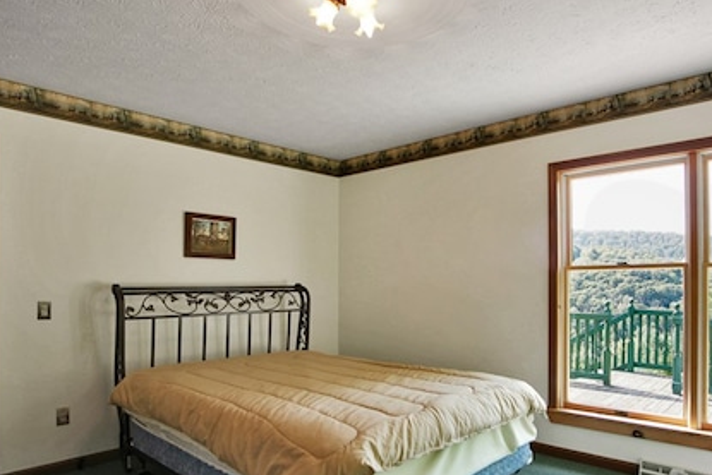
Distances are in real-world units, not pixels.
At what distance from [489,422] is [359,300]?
2.53 metres

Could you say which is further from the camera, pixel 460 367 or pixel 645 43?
pixel 460 367

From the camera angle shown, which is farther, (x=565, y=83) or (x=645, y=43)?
(x=565, y=83)

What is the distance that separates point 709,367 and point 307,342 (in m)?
3.28

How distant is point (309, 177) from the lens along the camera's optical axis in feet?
15.8

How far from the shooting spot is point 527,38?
2.40 meters

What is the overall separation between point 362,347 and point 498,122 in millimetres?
2485

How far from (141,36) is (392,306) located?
2.89m

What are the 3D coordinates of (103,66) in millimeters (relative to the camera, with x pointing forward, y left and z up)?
(2925, 1446, 985)

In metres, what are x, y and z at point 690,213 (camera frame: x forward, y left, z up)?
(2.79, -2.16, 0.15)

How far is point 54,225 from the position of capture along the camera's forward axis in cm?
336

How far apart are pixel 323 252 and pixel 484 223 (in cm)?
184

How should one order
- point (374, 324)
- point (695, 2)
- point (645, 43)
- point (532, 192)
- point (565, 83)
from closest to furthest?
point (695, 2), point (645, 43), point (565, 83), point (532, 192), point (374, 324)

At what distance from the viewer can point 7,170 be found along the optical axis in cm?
321

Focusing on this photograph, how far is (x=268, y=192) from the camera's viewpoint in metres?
4.50

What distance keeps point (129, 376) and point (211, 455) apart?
3.72ft

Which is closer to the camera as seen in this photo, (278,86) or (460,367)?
(278,86)

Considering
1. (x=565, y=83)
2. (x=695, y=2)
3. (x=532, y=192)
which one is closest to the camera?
(x=695, y=2)

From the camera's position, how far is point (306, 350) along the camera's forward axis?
4.30 metres

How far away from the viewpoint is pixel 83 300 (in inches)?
135

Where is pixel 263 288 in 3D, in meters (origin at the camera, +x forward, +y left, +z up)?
(4.31, 0.82, -0.49)

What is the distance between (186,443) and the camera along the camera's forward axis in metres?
2.57

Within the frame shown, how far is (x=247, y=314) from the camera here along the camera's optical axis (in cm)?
425
